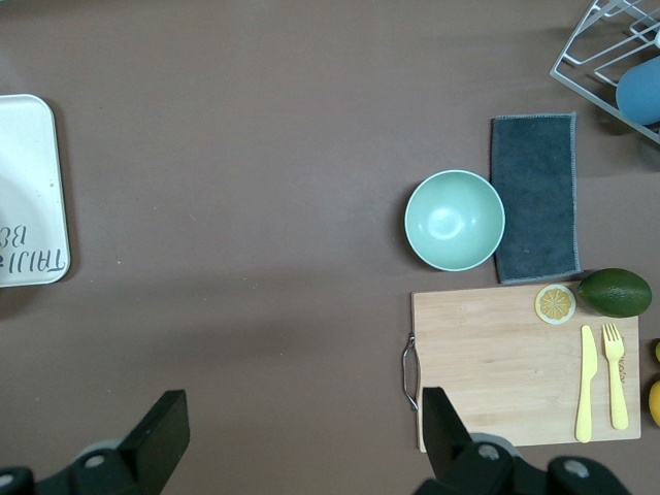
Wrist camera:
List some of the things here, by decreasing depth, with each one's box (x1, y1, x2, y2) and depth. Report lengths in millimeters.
yellow knife: [575, 325, 597, 442], 578 mm
wooden cutting board: [412, 285, 640, 447], 575 mm
yellow fork: [603, 324, 628, 430], 571 mm
dark blue cloth: [491, 112, 582, 284], 569 mm
white tray: [0, 95, 70, 287], 569 mm
lemon half: [534, 284, 576, 325], 569 mm
white dish rack: [551, 0, 660, 143], 566 mm
mint green bowl: [404, 170, 505, 271], 565 mm
green avocado: [576, 268, 652, 318], 513 mm

